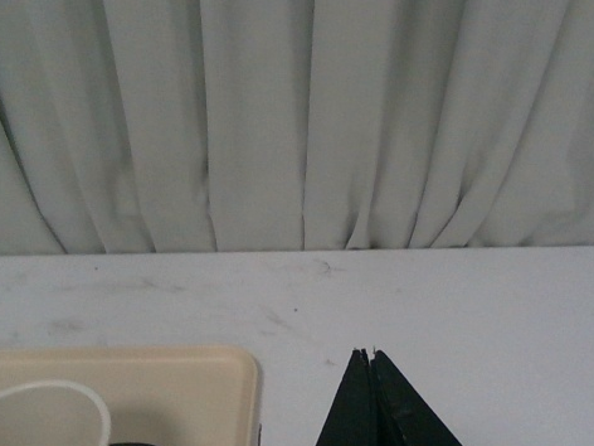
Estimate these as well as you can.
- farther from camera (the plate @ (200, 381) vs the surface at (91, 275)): The surface at (91, 275)
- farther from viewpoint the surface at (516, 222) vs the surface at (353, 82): The surface at (516, 222)
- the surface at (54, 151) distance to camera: 49.8 centimeters
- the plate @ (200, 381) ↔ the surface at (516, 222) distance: 37.9 centimeters
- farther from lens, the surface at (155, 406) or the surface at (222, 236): The surface at (222, 236)
